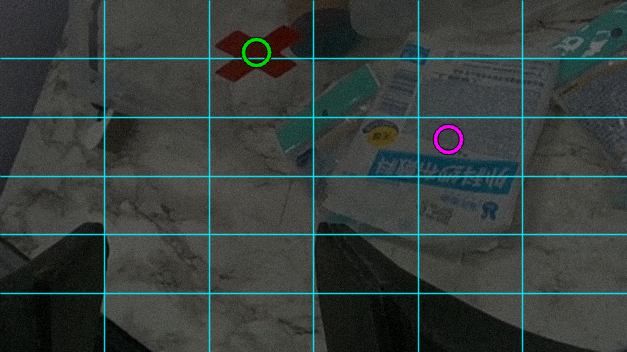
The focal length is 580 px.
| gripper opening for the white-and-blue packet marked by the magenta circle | 0.086 m |
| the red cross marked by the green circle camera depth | 0.338 m |
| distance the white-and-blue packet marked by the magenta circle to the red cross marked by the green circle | 0.117 m |
